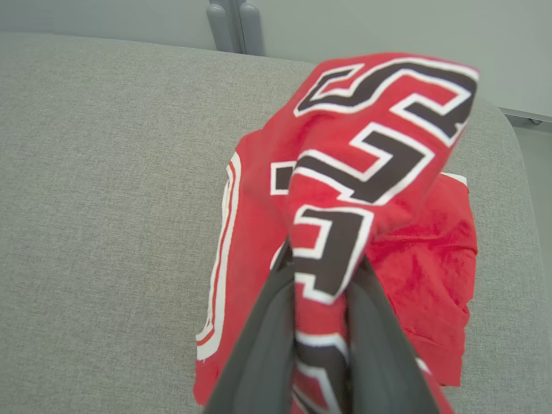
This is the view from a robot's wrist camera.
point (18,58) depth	13 inches
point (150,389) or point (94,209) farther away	point (94,209)
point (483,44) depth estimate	17 inches
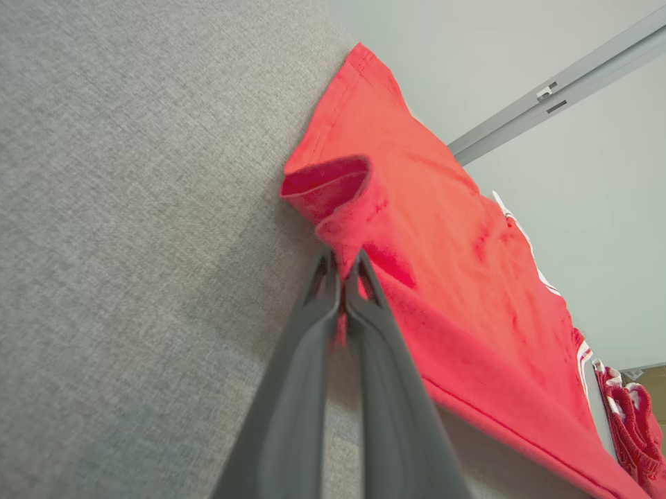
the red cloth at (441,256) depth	9 inches
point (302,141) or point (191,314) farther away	point (302,141)
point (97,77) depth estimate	5 inches
